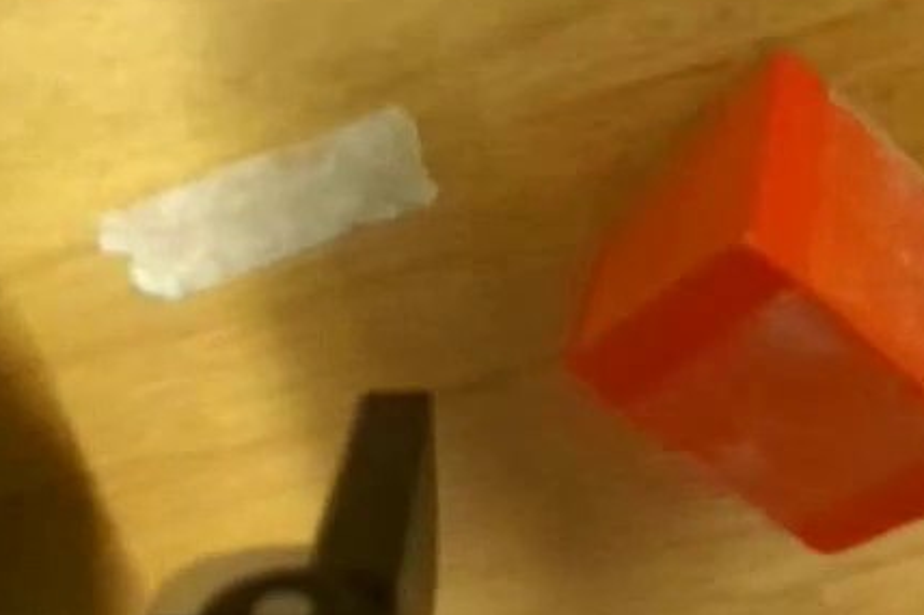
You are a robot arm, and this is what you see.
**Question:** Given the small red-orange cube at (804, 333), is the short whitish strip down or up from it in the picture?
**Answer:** Up.

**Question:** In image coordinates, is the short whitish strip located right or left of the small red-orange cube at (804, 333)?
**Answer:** Left.

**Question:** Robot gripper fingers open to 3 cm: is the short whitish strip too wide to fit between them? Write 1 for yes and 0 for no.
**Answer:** 0

